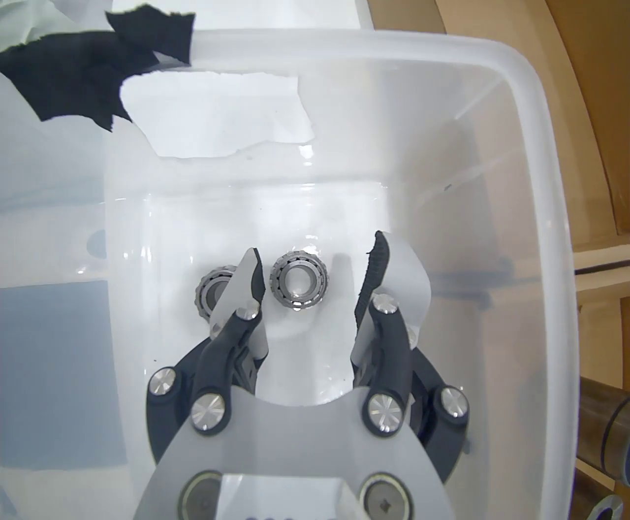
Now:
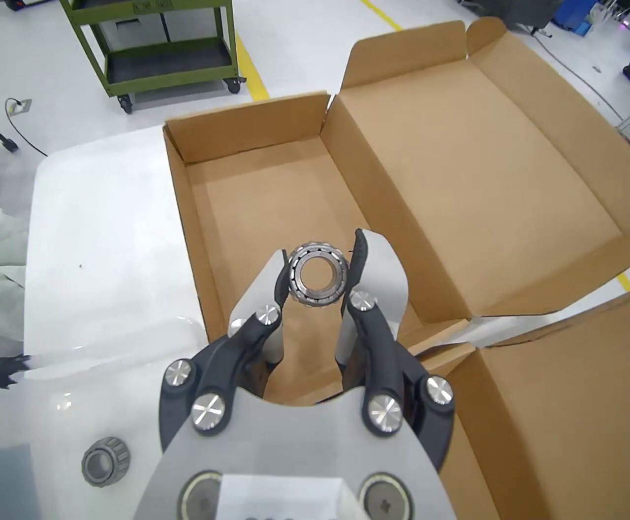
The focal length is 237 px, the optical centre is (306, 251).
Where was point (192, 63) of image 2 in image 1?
out of view
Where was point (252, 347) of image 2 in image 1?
on the gripper
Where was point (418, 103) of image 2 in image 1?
out of view
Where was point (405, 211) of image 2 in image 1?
out of view
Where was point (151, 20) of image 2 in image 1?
out of view
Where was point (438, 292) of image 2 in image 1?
out of view
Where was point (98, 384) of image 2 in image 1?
[219, 195]
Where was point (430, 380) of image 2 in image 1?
on the gripper
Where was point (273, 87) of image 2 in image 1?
out of view
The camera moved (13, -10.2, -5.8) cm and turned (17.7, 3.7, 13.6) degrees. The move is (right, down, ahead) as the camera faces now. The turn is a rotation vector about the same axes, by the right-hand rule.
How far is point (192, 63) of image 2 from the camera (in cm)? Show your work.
Match in image 1: out of view, so can't triangulate
Estimated depth ≈ 118.3 cm
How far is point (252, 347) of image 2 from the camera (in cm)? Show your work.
Match in image 1: it moves with the camera, so can't triangulate
Estimated depth ≈ 7.9 cm
